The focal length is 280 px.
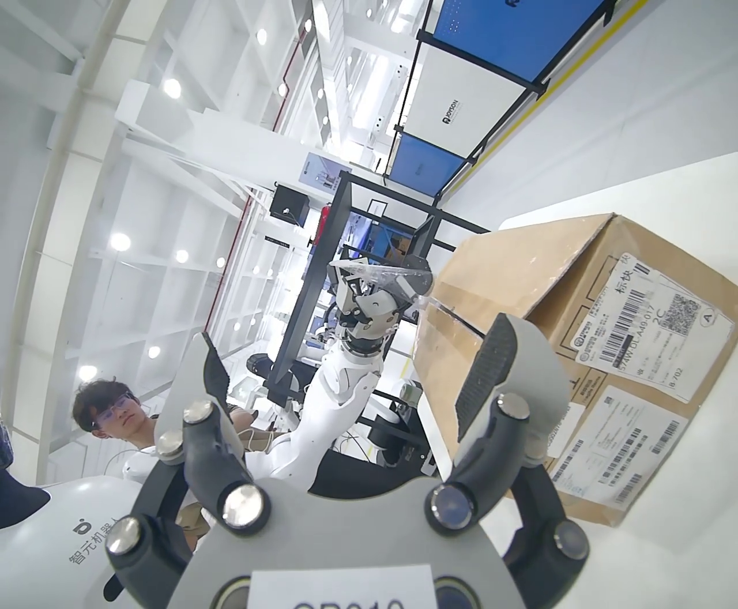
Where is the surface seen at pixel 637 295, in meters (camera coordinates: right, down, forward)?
(0.206, -0.009, 0.188)

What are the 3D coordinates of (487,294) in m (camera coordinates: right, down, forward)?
(0.145, -0.013, 0.305)

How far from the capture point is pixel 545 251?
0.236m

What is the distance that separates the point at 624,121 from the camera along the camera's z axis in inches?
47.09

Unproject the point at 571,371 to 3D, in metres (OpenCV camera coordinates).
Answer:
(0.162, 0.048, 0.202)

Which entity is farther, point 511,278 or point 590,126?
point 590,126

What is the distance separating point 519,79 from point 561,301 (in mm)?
3069

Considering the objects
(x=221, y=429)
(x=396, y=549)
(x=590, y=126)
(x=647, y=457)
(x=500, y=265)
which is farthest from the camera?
(x=590, y=126)

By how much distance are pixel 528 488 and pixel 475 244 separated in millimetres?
393

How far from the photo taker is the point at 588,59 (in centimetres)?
166.6

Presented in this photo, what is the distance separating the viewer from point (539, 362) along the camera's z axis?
76 mm

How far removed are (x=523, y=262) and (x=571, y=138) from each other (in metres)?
2.062

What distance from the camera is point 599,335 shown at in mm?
195

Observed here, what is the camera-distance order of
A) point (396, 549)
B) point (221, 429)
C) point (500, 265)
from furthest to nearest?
point (500, 265)
point (221, 429)
point (396, 549)

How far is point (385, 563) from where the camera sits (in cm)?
5.4

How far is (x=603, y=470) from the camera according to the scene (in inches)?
8.54

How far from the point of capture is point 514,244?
302 millimetres

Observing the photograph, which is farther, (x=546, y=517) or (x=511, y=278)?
(x=511, y=278)

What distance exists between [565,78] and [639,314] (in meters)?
2.893

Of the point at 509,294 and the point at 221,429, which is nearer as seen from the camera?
the point at 221,429

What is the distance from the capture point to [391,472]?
1.011 m
